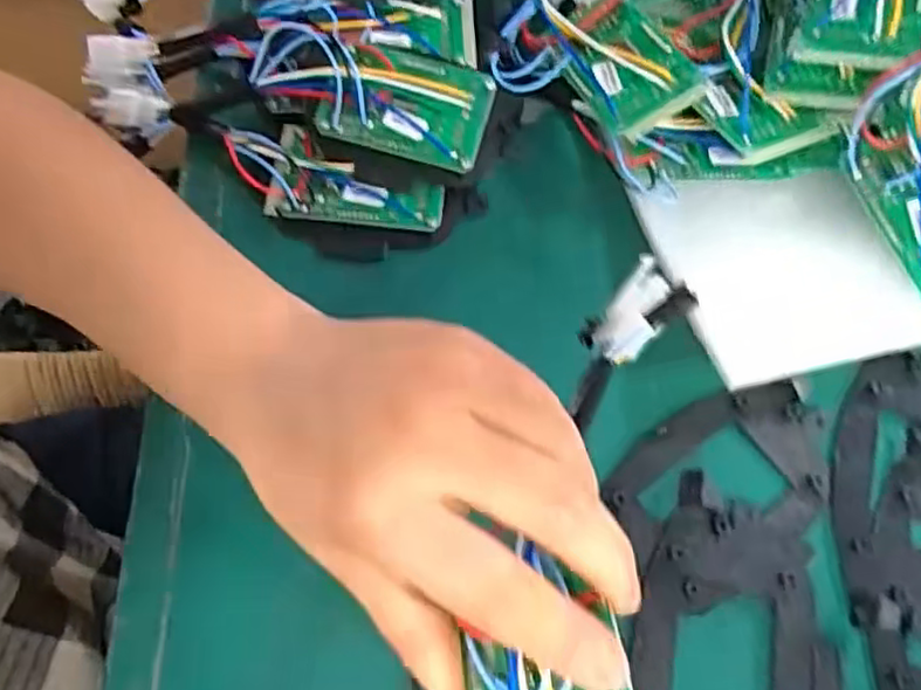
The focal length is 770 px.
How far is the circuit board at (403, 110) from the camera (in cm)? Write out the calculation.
Endpoints: (313, 106), (479, 153)
True size: about 8.1 cm
Size in pixels = sqrt((479 - 313)^2 + (153 - 106)^2) = 173 px
Distance from the camera = focal length * true size / size in pixels = 770 * 8.1 / 173 = 36.1 cm
